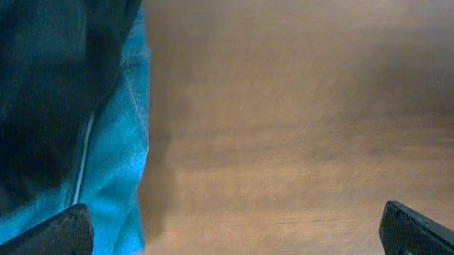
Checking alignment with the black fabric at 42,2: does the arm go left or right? left
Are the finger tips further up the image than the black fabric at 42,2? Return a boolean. false
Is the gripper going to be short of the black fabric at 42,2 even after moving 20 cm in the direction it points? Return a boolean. false
